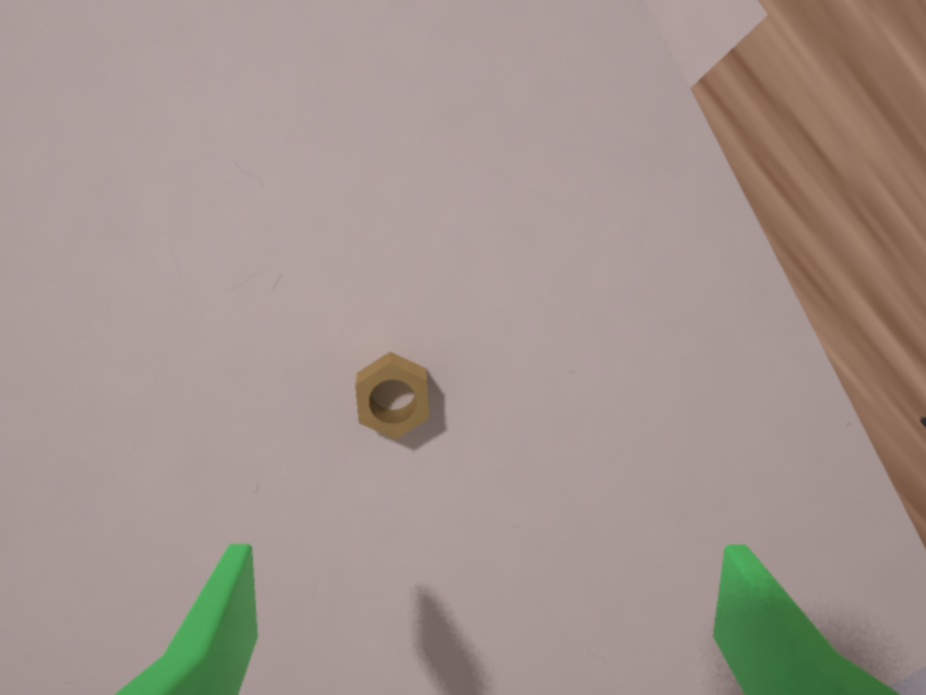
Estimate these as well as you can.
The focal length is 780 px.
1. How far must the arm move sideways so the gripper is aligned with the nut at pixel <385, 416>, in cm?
left 2.0 cm
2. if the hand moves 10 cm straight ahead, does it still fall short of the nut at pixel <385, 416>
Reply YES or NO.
NO
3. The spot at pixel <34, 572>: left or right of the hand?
left
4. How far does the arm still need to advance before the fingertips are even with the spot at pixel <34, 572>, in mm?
59 mm
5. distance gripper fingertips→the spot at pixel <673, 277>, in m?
0.088 m
